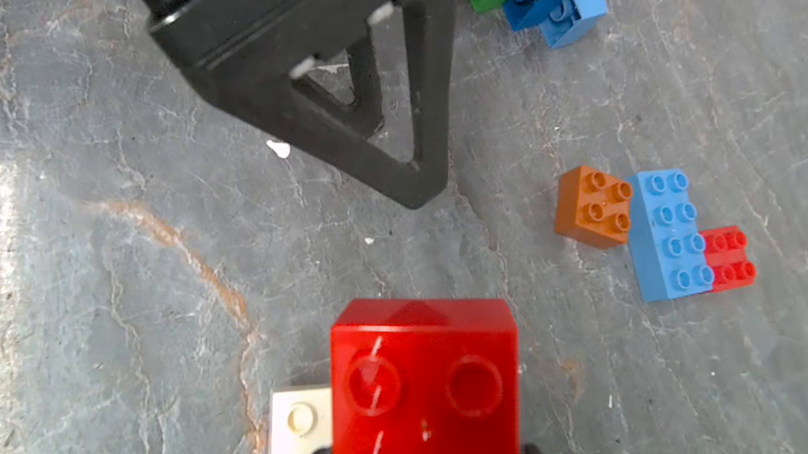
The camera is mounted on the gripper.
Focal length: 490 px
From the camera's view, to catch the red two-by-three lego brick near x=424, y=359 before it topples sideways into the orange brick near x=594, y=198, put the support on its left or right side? Right
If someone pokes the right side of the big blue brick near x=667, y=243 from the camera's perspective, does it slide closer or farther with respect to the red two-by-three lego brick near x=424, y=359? Closer
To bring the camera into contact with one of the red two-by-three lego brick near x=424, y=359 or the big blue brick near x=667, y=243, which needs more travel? The big blue brick
